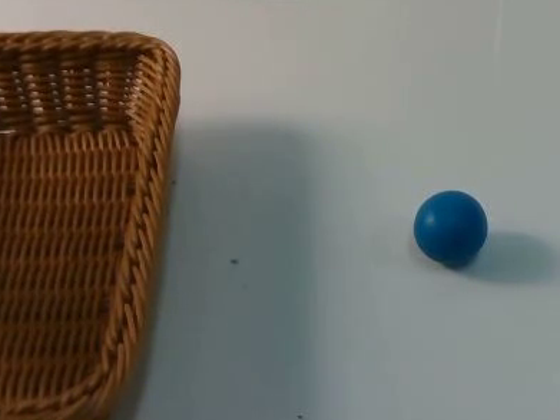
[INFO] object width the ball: 0.043 m
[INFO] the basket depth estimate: 0.534 m
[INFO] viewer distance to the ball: 0.500 m
